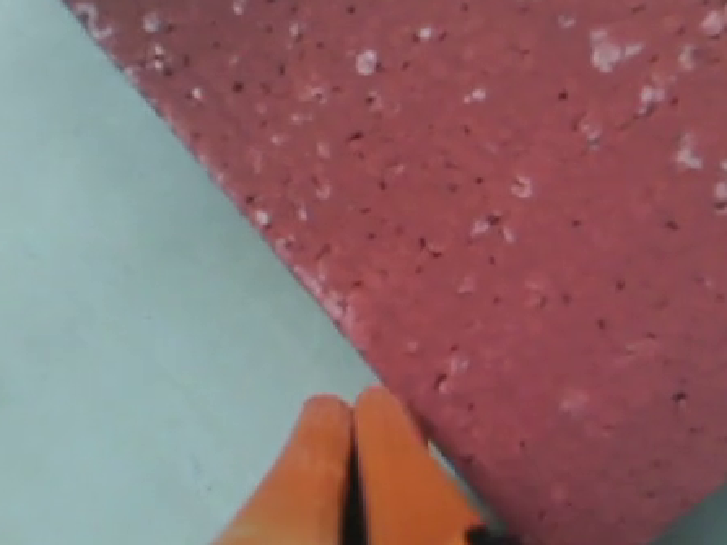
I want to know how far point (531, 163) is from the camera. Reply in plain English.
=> From where the picture was taken, point (531, 163) is about 12.0 centimetres away.
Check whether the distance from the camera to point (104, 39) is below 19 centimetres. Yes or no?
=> Yes.
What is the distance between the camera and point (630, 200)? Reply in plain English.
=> The estimated depth of point (630, 200) from the camera is 11.9 centimetres.
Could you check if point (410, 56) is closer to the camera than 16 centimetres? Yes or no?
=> Yes.
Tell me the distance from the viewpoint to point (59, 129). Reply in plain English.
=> The camera's distance to point (59, 129) comes out to 17.9 centimetres.
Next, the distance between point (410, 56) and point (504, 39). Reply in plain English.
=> Point (410, 56) and point (504, 39) sit about 1.4 centimetres from each other.
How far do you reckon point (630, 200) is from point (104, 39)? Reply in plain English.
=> Point (630, 200) and point (104, 39) sit about 8.5 centimetres from each other.
